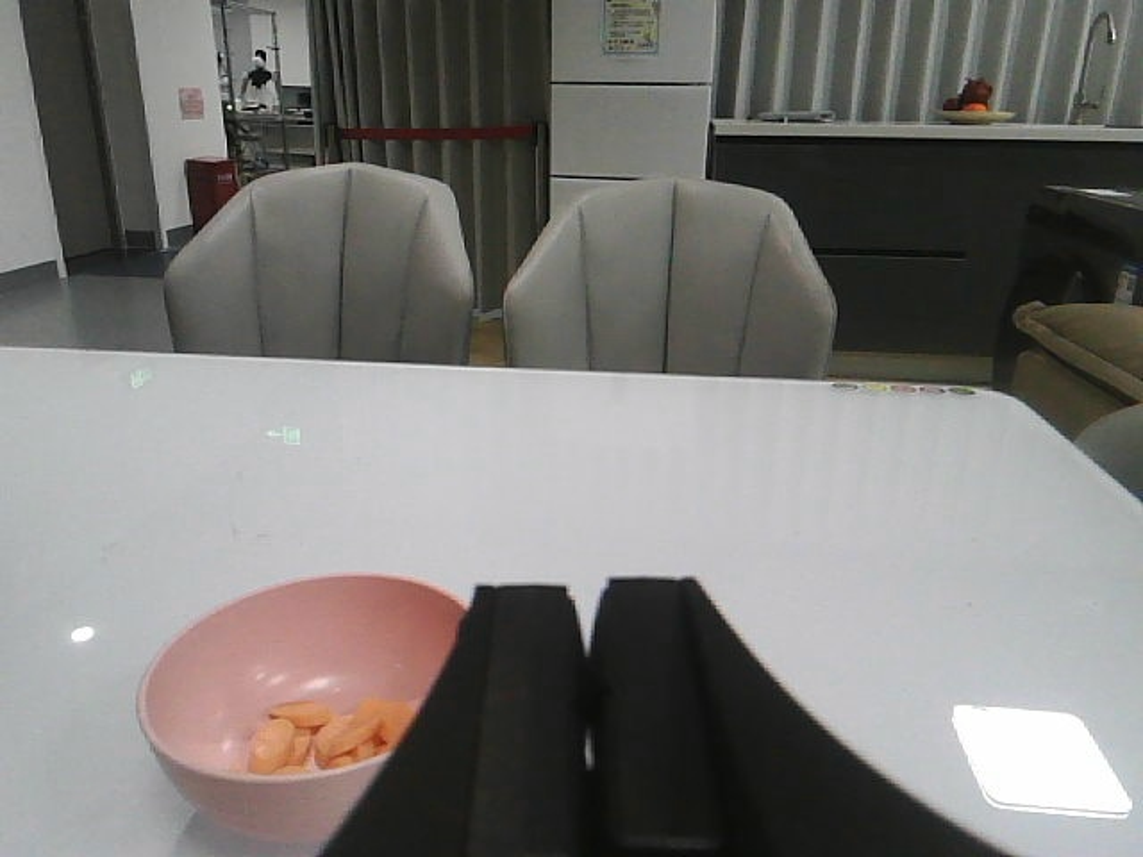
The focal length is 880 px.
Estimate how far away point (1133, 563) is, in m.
0.567
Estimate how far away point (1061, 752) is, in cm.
40.0
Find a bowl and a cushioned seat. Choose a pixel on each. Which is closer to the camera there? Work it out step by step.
Bowl: pixel (340, 641), depth ≈ 41.4 cm
Cushioned seat: pixel (340, 259), depth ≈ 143.2 cm
Comparison: 41.4 < 143.2
Closer to the camera: bowl
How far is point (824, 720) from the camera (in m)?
0.415
